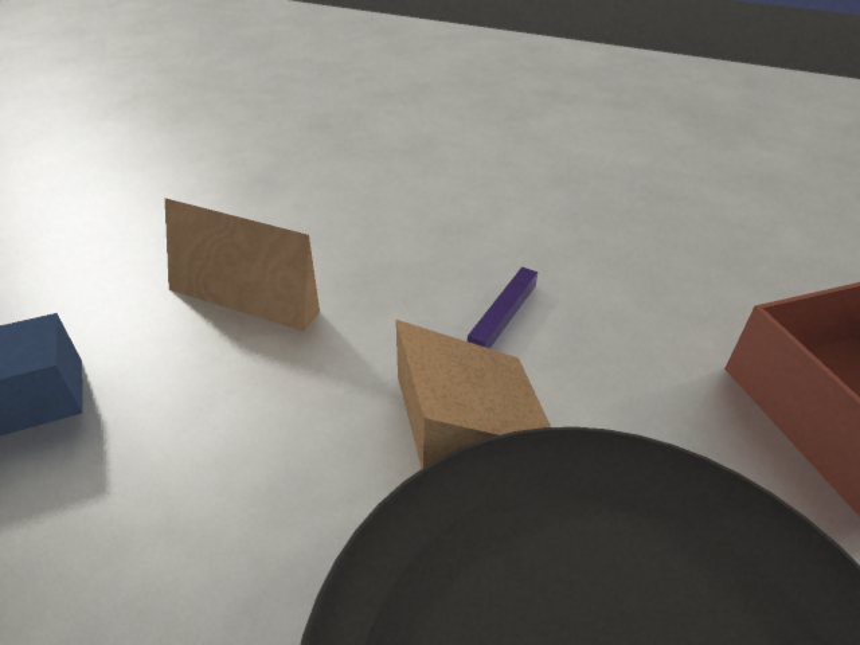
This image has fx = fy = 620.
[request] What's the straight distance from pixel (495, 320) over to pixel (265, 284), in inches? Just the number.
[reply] 4.6
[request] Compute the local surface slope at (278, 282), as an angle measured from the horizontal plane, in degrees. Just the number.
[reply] 71
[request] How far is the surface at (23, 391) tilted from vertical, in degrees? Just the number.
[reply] 0
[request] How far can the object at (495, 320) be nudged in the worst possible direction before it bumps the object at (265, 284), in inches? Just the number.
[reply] 3.2
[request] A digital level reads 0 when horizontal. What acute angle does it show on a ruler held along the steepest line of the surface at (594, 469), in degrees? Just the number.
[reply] 38
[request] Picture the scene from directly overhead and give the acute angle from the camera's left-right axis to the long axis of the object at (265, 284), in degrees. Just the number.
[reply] 22
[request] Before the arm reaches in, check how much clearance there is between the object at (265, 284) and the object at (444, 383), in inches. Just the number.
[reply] 2.3
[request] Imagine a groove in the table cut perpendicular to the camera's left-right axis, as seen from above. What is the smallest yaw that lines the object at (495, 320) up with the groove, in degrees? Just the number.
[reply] 30
